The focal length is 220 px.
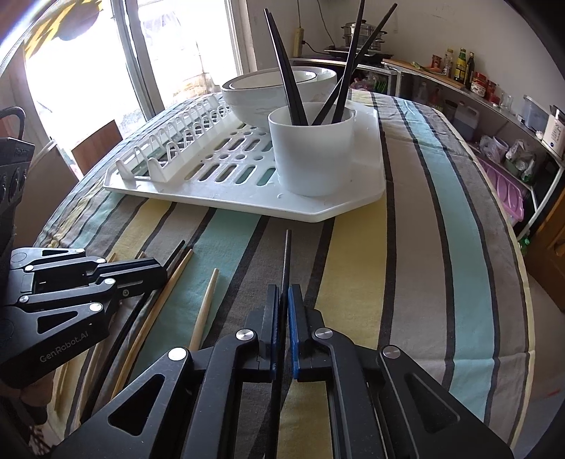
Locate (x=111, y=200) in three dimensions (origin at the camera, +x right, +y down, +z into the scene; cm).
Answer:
(-24.0, -5.2, 23.7)

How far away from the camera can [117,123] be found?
0.822 metres

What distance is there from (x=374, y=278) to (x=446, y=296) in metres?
0.060

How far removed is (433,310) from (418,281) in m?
0.025

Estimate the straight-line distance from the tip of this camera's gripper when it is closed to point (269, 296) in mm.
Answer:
25

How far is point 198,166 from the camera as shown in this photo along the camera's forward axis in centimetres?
23.8

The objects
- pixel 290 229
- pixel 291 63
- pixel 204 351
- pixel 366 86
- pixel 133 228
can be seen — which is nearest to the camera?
pixel 204 351

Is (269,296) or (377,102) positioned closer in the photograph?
(269,296)

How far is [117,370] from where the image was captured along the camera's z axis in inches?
4.11

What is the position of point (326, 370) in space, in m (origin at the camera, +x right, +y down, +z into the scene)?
(0.016, 0.047, 0.065)

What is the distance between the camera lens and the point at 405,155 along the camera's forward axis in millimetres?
226

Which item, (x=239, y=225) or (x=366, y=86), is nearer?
(x=239, y=225)

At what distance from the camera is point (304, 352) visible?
71 millimetres

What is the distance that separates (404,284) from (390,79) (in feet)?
3.909

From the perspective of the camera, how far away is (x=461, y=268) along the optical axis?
12.9 cm

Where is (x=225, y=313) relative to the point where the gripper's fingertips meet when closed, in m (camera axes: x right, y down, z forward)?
(-0.037, 0.013, 0.004)

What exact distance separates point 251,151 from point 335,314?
0.199 meters

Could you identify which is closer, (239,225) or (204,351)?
(204,351)

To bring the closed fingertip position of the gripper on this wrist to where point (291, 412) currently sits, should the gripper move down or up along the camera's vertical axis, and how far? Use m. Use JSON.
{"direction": "down", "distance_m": 0.061}

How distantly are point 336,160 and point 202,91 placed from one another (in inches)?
160.54

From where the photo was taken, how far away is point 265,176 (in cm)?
20.5

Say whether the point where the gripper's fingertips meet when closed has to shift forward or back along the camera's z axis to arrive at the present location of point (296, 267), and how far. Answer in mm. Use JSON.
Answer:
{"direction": "forward", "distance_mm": 21}

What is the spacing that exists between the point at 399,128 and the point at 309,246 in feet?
0.879

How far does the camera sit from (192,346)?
117mm

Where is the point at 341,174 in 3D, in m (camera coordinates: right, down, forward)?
(0.048, -0.049, 0.162)

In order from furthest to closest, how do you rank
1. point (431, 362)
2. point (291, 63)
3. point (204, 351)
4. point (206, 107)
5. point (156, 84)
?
point (291, 63)
point (156, 84)
point (206, 107)
point (431, 362)
point (204, 351)

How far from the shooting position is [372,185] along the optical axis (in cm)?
16.4
